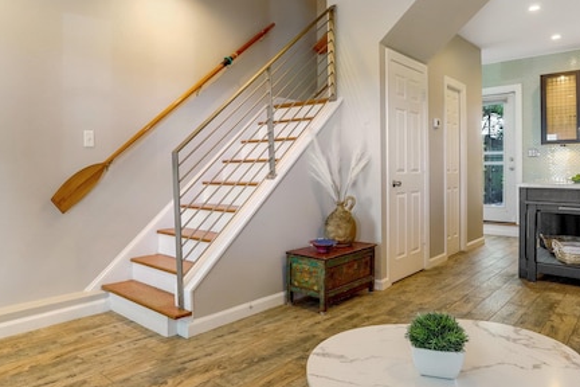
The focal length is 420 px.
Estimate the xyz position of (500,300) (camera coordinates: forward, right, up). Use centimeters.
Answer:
(365, 169, -85)

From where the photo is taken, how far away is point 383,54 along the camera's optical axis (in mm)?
3825

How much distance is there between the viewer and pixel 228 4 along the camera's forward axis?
4058 mm

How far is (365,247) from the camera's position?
11.8ft

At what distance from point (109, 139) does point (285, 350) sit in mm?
2017

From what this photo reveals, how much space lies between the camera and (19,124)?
2.67m

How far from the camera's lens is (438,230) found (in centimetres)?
495

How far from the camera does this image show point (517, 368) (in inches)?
56.2

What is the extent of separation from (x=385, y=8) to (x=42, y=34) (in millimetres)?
2778

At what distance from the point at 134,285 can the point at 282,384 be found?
1.59m

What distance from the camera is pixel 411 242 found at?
14.3ft

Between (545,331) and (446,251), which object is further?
(446,251)

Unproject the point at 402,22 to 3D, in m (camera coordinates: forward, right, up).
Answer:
(3.69, 0.97, 1.50)

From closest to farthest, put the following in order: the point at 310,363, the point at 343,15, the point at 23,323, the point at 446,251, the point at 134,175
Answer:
the point at 310,363, the point at 23,323, the point at 134,175, the point at 343,15, the point at 446,251

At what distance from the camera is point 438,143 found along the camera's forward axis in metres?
4.92

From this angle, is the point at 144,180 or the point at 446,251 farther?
the point at 446,251

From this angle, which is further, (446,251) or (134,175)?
(446,251)

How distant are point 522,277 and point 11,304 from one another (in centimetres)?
436

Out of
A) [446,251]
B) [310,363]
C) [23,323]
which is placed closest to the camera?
[310,363]

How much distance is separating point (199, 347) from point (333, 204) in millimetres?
1849

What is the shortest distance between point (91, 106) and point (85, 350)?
1.70 metres

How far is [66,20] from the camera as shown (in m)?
2.87

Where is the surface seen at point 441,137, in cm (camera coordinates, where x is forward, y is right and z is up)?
(499, 172, 65)
